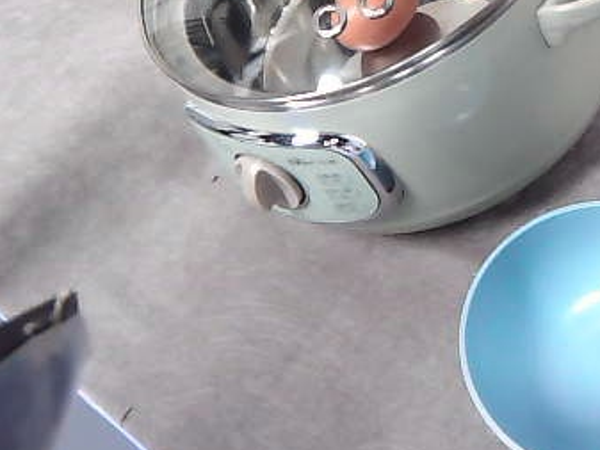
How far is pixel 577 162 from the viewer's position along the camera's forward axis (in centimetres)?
42.5

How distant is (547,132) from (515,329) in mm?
95

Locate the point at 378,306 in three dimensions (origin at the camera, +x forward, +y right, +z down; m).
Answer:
(0.439, 0.043, 0.045)

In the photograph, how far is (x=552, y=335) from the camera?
36.9 cm

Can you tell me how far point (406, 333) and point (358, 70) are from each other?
16.2 centimetres

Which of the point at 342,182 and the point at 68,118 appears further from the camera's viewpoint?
the point at 68,118

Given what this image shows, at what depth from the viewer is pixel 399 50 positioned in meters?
0.448

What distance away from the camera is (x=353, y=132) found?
348 mm

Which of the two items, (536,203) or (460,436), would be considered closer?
(460,436)

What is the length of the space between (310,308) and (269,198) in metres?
0.093

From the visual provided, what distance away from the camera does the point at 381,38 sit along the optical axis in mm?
429

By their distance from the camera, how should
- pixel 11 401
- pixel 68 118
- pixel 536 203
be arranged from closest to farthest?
pixel 11 401 < pixel 536 203 < pixel 68 118

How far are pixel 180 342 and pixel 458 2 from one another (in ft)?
0.863

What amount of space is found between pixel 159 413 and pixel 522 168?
0.803 feet

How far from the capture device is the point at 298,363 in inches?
17.53

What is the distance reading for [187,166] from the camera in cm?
56.2

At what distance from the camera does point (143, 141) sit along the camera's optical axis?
0.596 metres

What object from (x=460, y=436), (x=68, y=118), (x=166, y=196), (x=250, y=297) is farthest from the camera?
(x=68, y=118)

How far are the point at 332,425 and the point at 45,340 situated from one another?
318mm

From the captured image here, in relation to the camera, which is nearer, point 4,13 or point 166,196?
point 166,196

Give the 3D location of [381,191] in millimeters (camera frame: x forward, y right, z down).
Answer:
(367, 38, -15)

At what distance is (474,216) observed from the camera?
439mm

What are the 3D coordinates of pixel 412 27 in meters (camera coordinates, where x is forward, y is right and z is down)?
(0.450, 0.064, -0.113)
